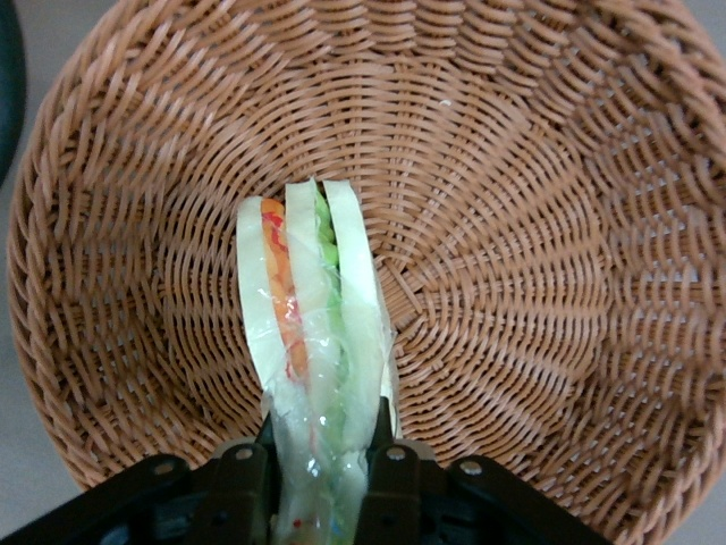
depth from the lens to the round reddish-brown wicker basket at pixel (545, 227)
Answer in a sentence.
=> Along the camera's viewing axis, the round reddish-brown wicker basket at pixel (545, 227) is 0.197 m out.
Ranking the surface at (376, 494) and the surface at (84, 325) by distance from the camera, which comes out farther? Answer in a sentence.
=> In terms of distance to the camera, between the surface at (376, 494) and the surface at (84, 325) the larger belongs to the surface at (84, 325).
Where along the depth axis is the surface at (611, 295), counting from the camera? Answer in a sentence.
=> Relative to the camera, the surface at (611, 295) sits at a depth of 0.202 m.
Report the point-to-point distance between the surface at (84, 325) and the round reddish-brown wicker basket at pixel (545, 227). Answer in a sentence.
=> Going straight from the surface at (84, 325) to the round reddish-brown wicker basket at pixel (545, 227) covers 0.208 m.
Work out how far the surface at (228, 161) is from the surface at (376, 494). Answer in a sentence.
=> Measured in 3D, the distance from the surface at (228, 161) to the surface at (376, 494) is 0.159 m.
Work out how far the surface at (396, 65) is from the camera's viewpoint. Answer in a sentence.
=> The distance between the camera and the surface at (396, 65) comes out to 0.191 m.
